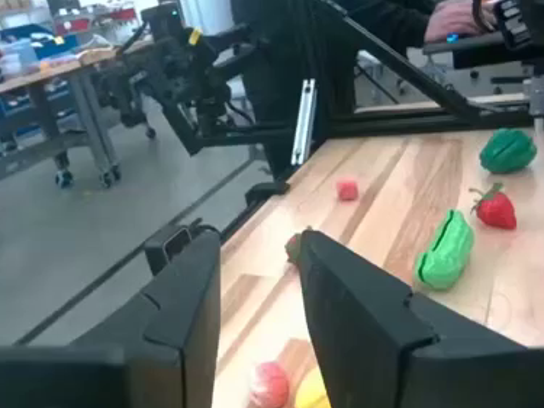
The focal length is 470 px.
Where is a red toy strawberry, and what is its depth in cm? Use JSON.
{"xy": [493, 208], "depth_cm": 43.8}
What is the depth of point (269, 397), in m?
0.306
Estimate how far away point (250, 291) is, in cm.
44.9
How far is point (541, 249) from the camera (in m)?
0.398
